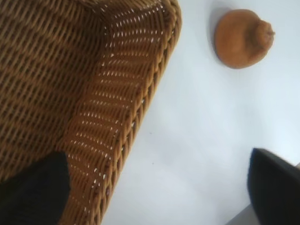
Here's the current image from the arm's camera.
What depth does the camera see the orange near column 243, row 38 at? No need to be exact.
It's roughly 40cm from the lens.
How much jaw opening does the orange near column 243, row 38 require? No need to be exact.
Probably around 8cm.
